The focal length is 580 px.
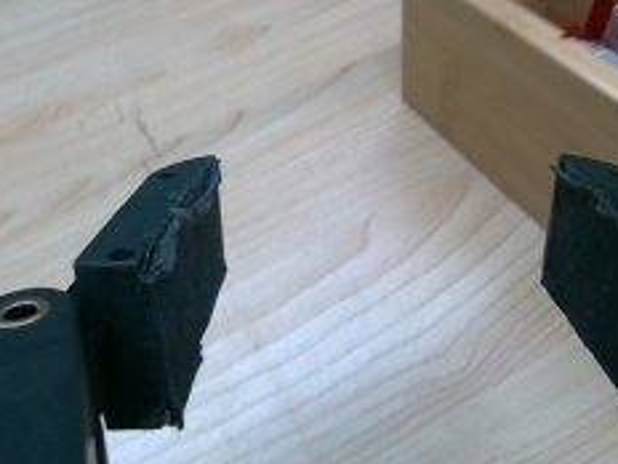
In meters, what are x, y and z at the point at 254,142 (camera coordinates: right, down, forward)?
(-0.026, -0.043, 0.281)

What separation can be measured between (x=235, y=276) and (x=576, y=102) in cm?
14.0

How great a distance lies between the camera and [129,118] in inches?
11.94

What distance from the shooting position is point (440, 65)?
24.1 centimetres

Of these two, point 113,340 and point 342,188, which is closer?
point 113,340

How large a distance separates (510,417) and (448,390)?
0.069 ft

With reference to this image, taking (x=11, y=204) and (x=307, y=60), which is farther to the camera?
(x=307, y=60)

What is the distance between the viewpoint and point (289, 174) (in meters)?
0.264

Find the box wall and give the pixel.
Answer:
(526, 81)

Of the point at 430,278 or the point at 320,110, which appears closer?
the point at 430,278

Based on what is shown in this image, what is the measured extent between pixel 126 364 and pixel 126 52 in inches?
12.07

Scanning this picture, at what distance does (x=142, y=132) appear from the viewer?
0.295m

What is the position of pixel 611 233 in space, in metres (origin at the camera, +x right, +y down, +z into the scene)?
(0.047, 0.000, 0.087)

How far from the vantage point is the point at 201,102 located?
0.304 meters

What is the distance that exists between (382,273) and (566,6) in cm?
15.9

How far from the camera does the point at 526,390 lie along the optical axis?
0.189 metres

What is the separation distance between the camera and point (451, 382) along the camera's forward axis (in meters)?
0.194

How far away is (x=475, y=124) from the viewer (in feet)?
0.778
